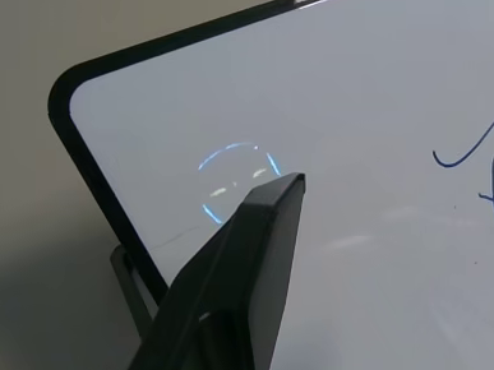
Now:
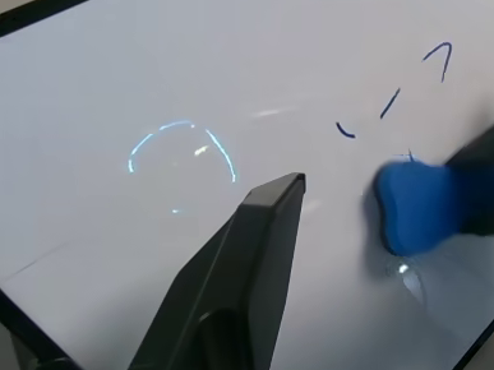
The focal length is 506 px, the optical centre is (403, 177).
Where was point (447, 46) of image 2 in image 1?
out of view
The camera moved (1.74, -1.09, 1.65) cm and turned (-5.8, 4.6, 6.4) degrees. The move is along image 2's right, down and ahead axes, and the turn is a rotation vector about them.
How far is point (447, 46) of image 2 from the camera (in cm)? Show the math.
In image 1: out of view, so can't triangulate
Depth by eye ≈ 21.8 cm
